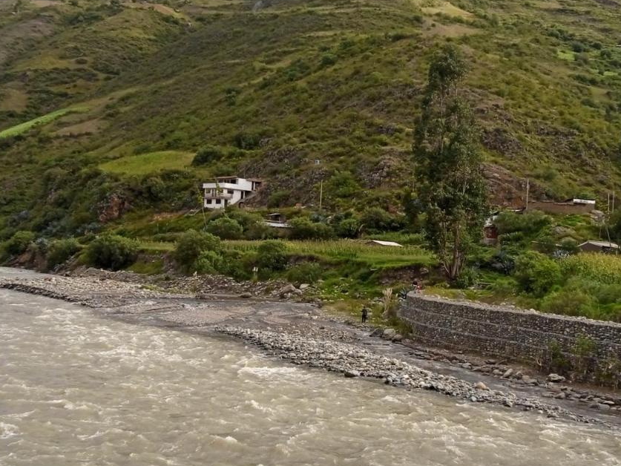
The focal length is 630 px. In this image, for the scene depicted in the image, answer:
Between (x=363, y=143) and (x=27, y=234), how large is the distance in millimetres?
42640

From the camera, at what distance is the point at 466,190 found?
37.4 meters

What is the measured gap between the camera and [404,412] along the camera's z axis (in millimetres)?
17796

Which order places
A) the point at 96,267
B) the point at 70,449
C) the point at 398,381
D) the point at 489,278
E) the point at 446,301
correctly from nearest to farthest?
1. the point at 70,449
2. the point at 398,381
3. the point at 446,301
4. the point at 489,278
5. the point at 96,267

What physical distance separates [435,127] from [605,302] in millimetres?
16309

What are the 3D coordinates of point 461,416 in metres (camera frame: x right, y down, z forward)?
(4.29, 5.22, 17.59)

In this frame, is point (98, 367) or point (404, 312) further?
point (404, 312)

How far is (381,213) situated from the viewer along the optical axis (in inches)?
2339

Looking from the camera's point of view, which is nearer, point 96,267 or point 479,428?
point 479,428

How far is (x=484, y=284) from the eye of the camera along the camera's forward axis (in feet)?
119

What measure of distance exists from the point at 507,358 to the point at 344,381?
721 cm

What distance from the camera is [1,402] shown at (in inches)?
697

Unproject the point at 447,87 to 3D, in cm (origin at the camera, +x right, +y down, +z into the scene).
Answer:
(870, -922, 3938)

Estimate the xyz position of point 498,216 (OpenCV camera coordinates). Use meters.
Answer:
(15.96, -1.42, 52.49)

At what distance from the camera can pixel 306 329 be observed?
32269 millimetres

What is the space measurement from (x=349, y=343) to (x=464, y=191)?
520 inches

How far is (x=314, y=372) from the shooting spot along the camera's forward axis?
23121 mm

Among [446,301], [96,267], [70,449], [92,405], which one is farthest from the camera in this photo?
[96,267]

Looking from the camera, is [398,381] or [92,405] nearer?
[92,405]

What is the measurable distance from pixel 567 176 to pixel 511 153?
663cm

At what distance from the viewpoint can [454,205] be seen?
120 feet

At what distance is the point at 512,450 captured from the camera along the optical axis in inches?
582

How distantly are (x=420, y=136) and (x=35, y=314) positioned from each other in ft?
80.5
